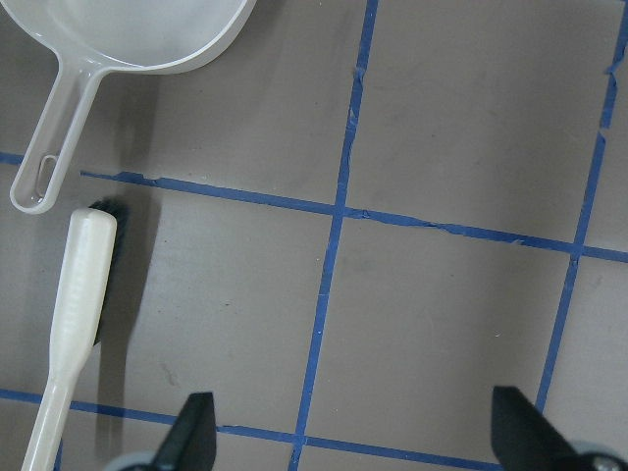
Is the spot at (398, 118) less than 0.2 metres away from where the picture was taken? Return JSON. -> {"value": false}
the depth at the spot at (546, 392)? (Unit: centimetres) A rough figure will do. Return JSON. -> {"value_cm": 47}
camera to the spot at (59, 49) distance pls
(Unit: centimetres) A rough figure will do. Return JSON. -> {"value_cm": 37}
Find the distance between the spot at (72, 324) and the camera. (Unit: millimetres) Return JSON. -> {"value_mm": 399}
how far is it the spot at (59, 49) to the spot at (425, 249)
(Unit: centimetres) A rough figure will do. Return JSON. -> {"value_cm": 36}
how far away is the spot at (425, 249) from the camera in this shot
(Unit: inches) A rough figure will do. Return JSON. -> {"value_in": 18}
